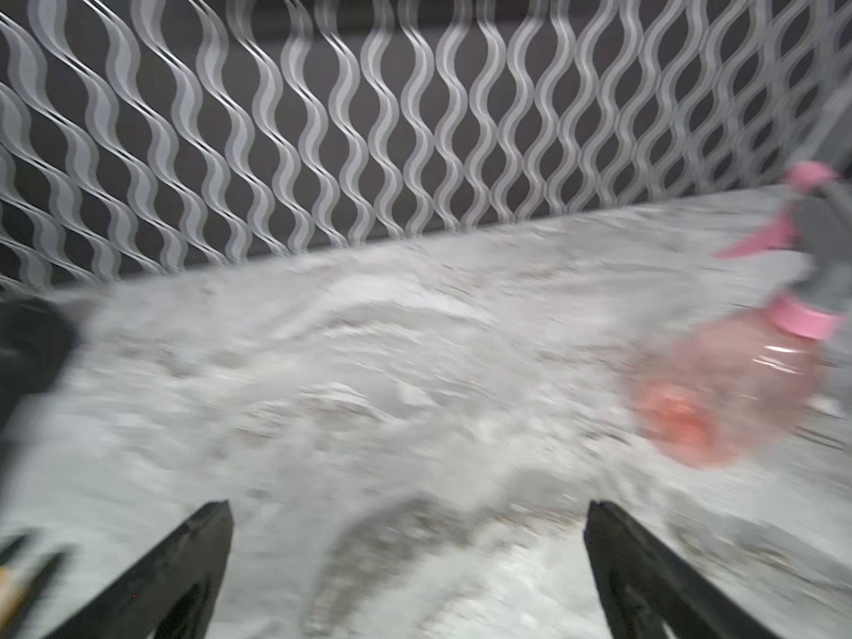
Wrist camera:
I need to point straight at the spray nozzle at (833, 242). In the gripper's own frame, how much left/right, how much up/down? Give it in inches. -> The alignment correction needed for the spray nozzle at (833, 242) in gripper coordinates is 9.1 inches right and 1.1 inches up.
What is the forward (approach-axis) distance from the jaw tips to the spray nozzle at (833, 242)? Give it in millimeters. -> The forward offset of the spray nozzle at (833, 242) from the gripper's fingertips along the approach axis is 135 millimeters.
